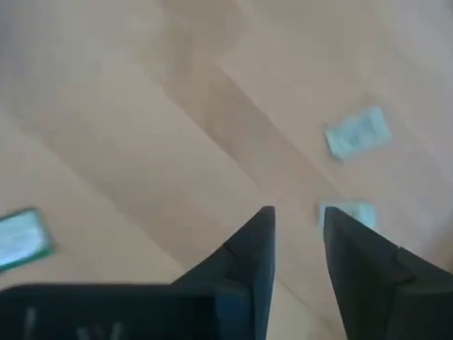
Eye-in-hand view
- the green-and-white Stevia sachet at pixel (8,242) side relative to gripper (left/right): Left.
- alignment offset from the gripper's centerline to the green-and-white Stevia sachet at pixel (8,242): 0.202 meters to the left, 0.073 meters down.
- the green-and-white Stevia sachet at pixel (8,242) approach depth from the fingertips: 0.094 meters.
